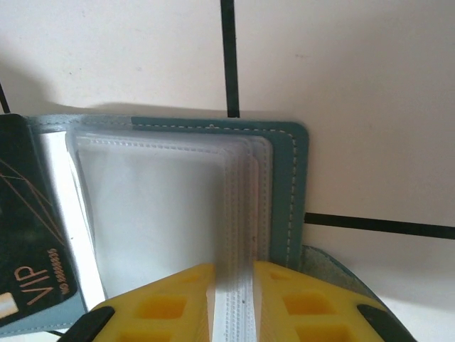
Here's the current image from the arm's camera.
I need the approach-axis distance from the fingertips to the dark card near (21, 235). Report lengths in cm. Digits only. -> 1.7
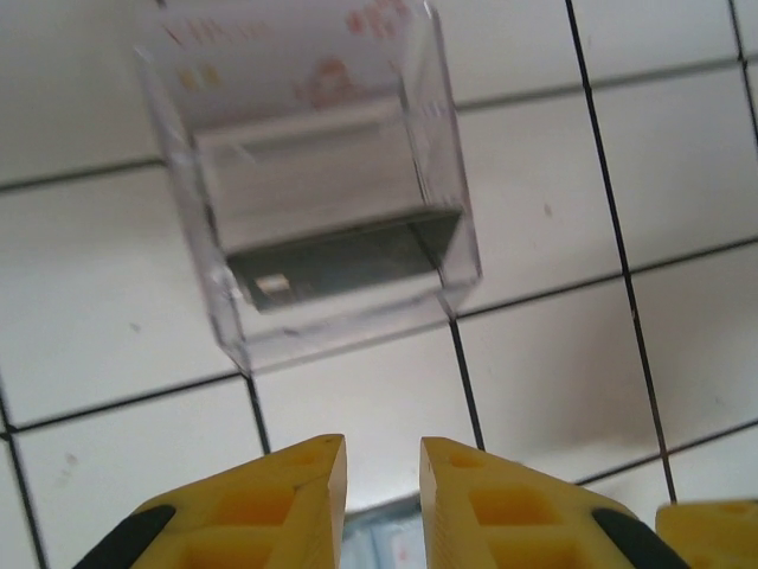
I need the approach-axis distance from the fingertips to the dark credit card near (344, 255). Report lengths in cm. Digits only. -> 9.7
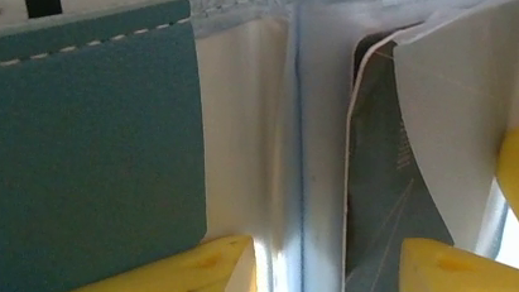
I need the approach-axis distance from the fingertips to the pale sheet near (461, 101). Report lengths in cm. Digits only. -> 2.5
